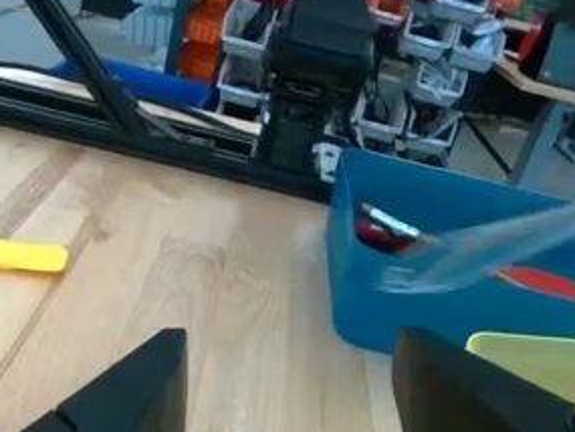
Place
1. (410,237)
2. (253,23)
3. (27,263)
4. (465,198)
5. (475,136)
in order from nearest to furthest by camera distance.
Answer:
(27,263), (410,237), (465,198), (253,23), (475,136)

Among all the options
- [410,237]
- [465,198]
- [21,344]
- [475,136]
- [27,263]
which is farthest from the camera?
[475,136]

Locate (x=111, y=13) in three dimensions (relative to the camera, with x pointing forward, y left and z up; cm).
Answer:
(387.0, 105.6, 121.1)

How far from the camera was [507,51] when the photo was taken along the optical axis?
7.021 feet

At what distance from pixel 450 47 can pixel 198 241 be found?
172.6 cm

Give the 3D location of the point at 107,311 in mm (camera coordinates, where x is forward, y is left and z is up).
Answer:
(368, 104, -55)

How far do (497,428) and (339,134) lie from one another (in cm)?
53.0

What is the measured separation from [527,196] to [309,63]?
0.21m

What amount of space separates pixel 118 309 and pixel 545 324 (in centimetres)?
24.8

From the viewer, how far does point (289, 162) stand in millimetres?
596

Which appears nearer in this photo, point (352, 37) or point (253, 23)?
point (352, 37)

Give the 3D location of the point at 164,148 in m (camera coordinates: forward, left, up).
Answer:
(0.583, 0.112, 0.060)

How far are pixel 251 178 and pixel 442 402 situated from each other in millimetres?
508

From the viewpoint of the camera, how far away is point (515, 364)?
33.6cm

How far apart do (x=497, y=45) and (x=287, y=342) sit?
6.170 ft

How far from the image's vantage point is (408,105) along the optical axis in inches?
86.22

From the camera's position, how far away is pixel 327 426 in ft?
1.09

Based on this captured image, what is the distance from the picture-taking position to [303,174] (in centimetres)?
59.7

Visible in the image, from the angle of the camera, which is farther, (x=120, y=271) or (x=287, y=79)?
(x=287, y=79)

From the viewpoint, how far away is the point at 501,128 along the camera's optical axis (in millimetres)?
3756

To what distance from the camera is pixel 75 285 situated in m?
0.38

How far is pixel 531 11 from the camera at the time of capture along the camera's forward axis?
6.758 feet

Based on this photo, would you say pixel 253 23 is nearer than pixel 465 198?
No
